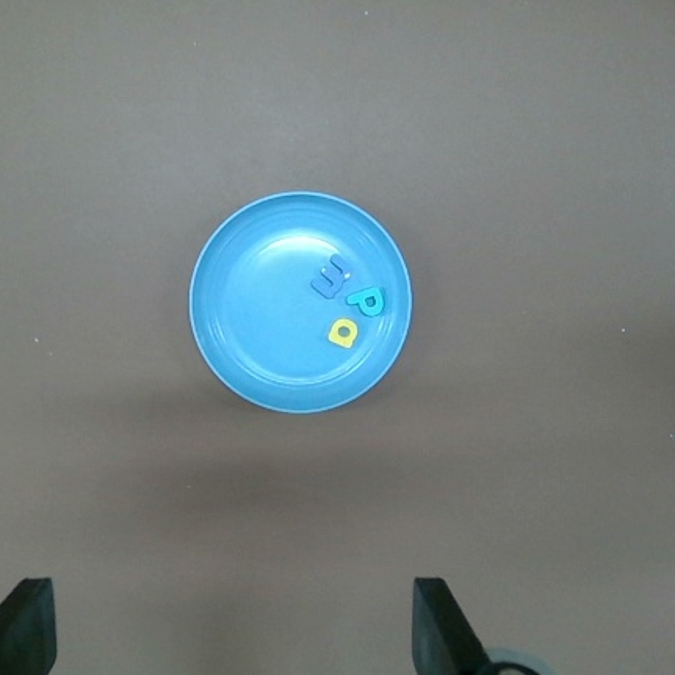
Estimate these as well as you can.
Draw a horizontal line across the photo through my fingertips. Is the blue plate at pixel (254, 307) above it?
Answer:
yes
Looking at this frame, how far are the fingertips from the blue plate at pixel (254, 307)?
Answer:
409 millimeters
